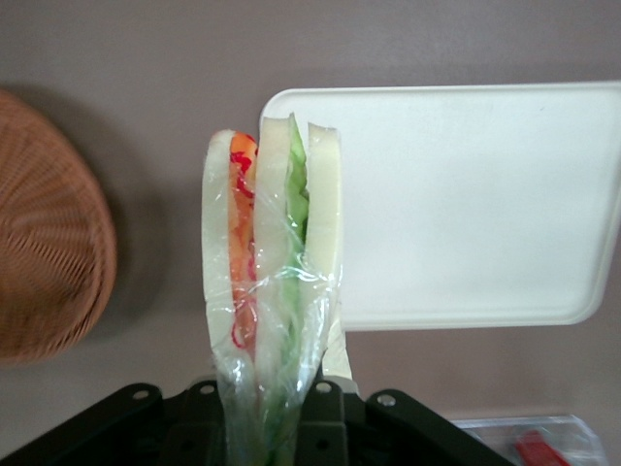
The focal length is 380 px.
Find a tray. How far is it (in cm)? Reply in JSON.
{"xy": [466, 205], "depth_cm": 40.2}
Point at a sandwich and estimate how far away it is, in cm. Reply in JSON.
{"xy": [273, 282], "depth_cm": 12.1}
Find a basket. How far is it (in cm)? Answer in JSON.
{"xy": [49, 234], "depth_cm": 39.7}
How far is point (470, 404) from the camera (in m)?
0.486
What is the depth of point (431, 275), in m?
0.427
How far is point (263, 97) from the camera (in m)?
0.370
